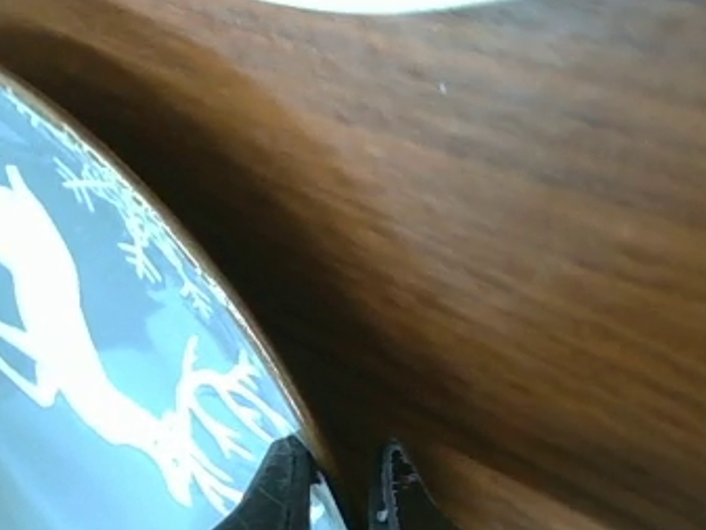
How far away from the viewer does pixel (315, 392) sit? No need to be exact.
7 inches.
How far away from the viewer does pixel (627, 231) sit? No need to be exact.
4 inches.
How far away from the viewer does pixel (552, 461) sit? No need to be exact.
5 inches.
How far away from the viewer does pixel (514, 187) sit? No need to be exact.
5 inches.
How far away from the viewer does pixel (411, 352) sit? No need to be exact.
6 inches.
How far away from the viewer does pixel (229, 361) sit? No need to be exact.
6 inches.
